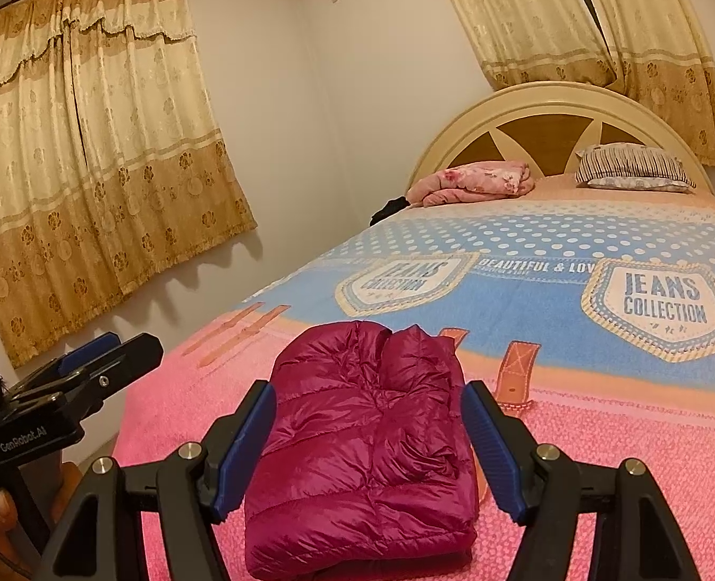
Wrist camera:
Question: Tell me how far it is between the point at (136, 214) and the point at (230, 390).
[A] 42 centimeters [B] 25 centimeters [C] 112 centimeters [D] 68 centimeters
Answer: C

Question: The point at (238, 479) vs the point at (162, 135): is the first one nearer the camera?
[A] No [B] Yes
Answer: B

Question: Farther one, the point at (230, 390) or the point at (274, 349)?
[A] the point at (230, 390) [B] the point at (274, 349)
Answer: B

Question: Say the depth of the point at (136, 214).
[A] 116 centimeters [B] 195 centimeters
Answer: A

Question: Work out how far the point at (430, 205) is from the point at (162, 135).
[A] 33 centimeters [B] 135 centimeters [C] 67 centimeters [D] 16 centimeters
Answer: B

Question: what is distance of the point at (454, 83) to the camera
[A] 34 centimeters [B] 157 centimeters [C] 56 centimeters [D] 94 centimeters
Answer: B

